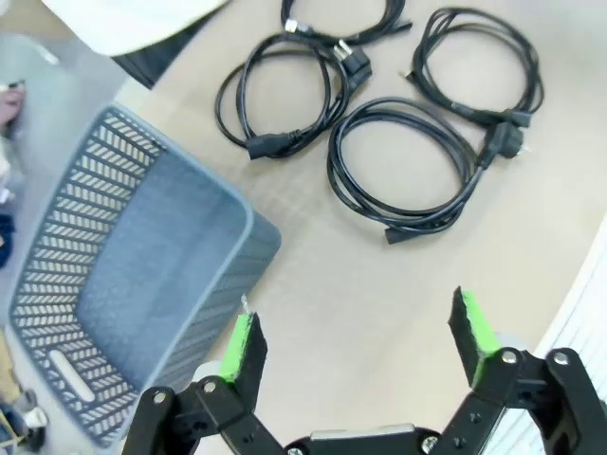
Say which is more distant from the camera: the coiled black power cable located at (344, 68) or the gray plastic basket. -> The gray plastic basket is more distant.
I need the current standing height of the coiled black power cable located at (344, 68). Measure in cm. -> It's 4.1 cm tall.
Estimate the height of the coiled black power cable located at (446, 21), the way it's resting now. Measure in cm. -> It stands 3.4 cm high.
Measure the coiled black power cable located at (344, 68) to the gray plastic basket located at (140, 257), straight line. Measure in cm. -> About 33.5 cm.
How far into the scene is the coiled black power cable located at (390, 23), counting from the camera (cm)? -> I'd say 36.6 cm.
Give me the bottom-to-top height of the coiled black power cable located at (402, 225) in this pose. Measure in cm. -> It's 3.5 cm tall.
